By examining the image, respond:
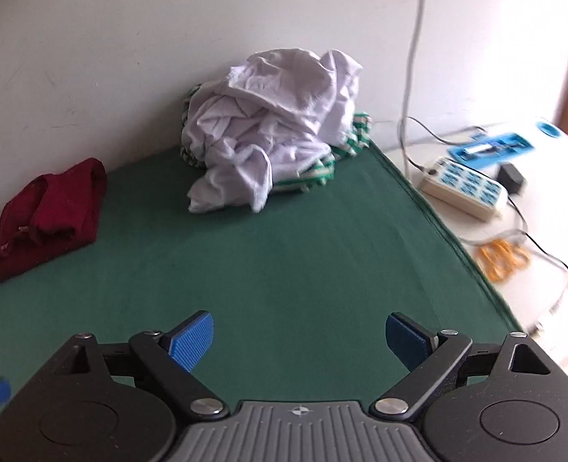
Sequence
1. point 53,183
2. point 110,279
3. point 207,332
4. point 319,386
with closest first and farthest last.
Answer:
point 207,332, point 319,386, point 110,279, point 53,183

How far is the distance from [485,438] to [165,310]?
1.074 feet

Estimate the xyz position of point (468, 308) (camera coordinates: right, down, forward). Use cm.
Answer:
(17.9, 7.5, 26.0)

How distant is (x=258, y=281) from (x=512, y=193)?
53.4cm

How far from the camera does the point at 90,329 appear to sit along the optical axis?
0.310 meters

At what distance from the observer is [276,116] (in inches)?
14.39

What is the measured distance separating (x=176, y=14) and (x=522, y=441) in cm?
56.2

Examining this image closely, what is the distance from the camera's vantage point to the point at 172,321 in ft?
1.004

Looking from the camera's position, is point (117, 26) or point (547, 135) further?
point (547, 135)

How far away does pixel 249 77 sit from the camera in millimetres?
382

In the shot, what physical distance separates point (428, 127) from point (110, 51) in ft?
2.259

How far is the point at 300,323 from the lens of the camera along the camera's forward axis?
28.5 cm

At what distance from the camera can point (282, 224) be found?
373 mm

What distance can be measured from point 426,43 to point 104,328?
73.7 centimetres

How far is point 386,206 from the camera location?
1.200ft

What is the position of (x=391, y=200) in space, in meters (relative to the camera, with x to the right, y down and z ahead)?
(0.134, -0.038, 0.371)

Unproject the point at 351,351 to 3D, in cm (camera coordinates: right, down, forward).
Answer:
(5.9, 10.7, 25.7)

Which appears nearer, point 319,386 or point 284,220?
point 319,386

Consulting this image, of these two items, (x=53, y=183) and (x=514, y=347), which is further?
(x=53, y=183)

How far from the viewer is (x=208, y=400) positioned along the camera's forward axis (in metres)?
0.058

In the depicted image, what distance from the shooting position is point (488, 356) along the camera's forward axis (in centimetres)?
7.5

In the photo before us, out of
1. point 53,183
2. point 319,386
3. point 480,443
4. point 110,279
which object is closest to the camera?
point 480,443

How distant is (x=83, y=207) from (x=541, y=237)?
782 millimetres
